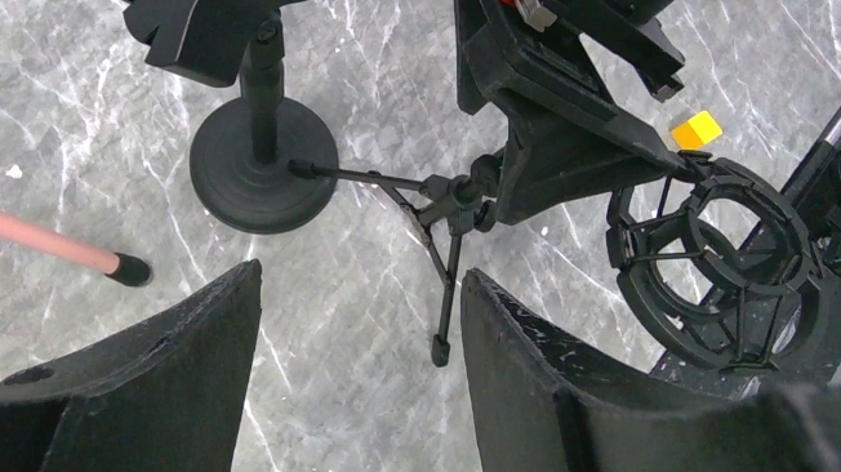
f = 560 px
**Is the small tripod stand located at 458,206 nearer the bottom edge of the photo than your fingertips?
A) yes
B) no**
B

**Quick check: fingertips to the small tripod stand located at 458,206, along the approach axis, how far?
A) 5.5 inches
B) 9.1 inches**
A

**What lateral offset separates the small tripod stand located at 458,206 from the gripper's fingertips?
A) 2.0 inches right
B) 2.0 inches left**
A

